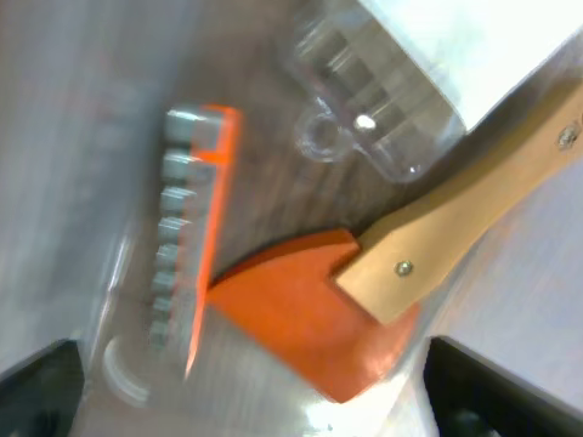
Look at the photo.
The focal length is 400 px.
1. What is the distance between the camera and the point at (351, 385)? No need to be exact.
The point at (351, 385) sits about 20 cm away.
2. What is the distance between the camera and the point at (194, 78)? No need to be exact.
The point at (194, 78) sits about 16 cm away.
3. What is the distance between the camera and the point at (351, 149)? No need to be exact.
The point at (351, 149) sits about 17 cm away.
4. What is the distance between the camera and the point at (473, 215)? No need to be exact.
The point at (473, 215) sits about 16 cm away.
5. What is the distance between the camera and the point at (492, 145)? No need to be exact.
The point at (492, 145) sits about 18 cm away.
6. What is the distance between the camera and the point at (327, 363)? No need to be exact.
The point at (327, 363) sits about 19 cm away.
